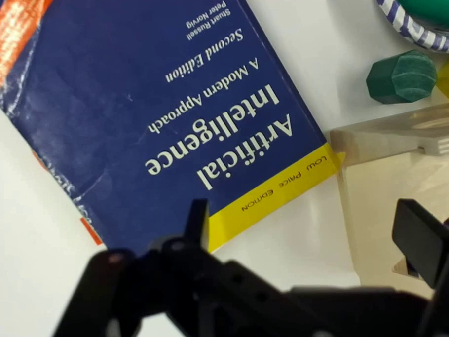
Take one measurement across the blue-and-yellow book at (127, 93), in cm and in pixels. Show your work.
Physical size ≈ 18.3 cm
Edges: (35, 152), (252, 14)
Apparent size = √((252 − 35)² + (152 − 14)²) = 257 px
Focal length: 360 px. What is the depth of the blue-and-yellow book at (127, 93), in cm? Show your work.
Depth = focal length × physical size ÷ apparent size = 360 × 18.3 ÷ 257 = 25.6 cm
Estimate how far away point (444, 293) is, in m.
0.09
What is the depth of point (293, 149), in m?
0.28
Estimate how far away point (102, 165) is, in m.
0.26
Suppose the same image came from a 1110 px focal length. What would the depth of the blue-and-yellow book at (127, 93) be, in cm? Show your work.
Depth = focal length × physical size ÷ apparent size = 1110 × 18.3 ÷ 257 = 79.0 cm
